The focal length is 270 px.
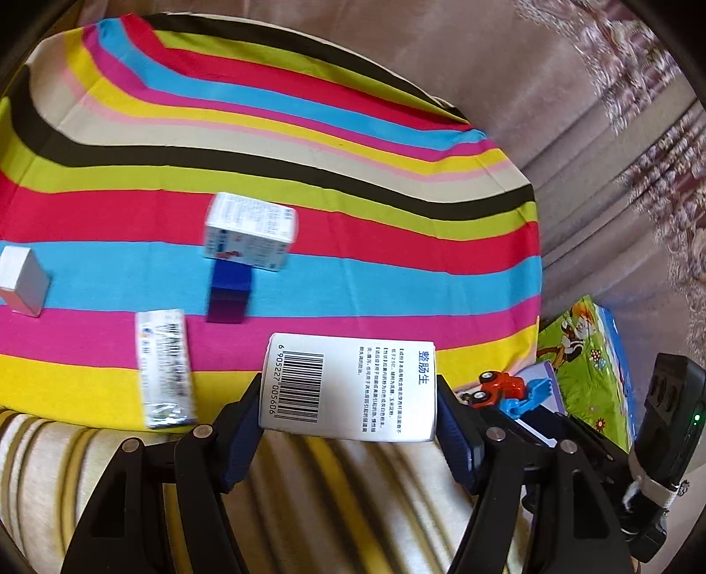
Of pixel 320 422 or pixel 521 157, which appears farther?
pixel 521 157

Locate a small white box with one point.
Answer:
[22, 280]

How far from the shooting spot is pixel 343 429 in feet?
0.30

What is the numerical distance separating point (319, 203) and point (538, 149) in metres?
0.55

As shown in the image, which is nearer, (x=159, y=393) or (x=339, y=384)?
(x=339, y=384)

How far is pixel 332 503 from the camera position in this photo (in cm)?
11.3

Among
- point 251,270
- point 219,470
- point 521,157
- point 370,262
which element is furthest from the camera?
point 521,157

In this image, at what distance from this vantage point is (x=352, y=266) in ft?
0.90

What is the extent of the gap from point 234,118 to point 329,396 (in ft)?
1.35

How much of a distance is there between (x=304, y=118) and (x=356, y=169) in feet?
0.51

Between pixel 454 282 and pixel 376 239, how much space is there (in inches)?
5.03

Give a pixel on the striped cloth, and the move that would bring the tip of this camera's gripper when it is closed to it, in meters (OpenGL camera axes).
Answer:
(397, 282), offset (0.055, 0.060, -0.167)

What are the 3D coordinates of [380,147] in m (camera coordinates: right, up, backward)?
(0.061, 0.304, -0.458)

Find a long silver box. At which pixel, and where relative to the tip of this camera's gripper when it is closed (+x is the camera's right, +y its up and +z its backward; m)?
(166,367), offset (-0.106, -0.001, 0.000)

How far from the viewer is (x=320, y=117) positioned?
41.5cm

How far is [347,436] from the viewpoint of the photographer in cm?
9.0

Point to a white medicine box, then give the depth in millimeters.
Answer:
(349, 389), 97 millimeters

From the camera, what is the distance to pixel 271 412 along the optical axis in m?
0.09

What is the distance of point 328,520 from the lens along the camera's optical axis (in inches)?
4.08

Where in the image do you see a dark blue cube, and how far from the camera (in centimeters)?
[230,291], 15.0 centimeters

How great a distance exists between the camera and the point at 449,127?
1.690ft

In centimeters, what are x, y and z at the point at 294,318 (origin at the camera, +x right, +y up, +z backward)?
(-4.3, -1.0, -21.6)
